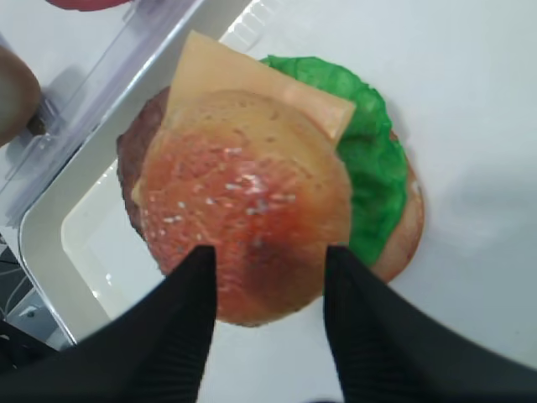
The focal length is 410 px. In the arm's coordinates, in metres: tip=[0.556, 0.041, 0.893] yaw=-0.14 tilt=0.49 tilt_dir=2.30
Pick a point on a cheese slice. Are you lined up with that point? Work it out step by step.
Cheese slice: pixel (222, 70)
Spot straight below the gripper: (275, 268)
Gap right in the picture ≈ -0.040 m
Gap up in the picture ≈ 0.071 m
Picture right, in the arm's axes = (cos(yaw), sin(yaw)) = (cos(-0.14), sin(-0.14)) = (0.990, -0.140)
Picture up, in the arm's axes = (-sin(yaw), cos(yaw)) = (0.140, 0.990)
Move = gap right × picture right + gap up × picture up = -0.040 × (0.990, -0.140) + 0.071 × (0.140, 0.990) = (-0.030, 0.076) m
Goal = tip + move = (0.556, 0.041) + (-0.030, 0.076) = (0.526, 0.117) m
Length of the move = √((-0.030)² + 0.076²) = 0.082 m
Lined up (within 0.02 m)? 0.082 ≥ 0.02, so no
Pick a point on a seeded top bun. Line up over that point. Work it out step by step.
Seeded top bun: pixel (247, 231)
Spot straight below the gripper: (275, 268)
Gap right in the picture ≈ -0.009 m
Gap up in the picture ≈ 0.011 m
Picture right, in the arm's axes = (cos(yaw), sin(yaw)) = (cos(-0.14), sin(-0.14)) = (0.990, -0.140)
Picture up, in the arm's axes = (-sin(yaw), cos(yaw)) = (0.140, 0.990)
Move = gap right × picture right + gap up × picture up = -0.009 × (0.990, -0.140) + 0.011 × (0.140, 0.990) = (-0.007, 0.012) m
Goal = tip + move = (0.556, 0.041) + (-0.007, 0.012) = (0.549, 0.053) m
Length of the move = √((-0.007)² + 0.012²) = 0.014 m
Lined up before moving (within 0.02 m)? 0.014 < 0.02, so yes
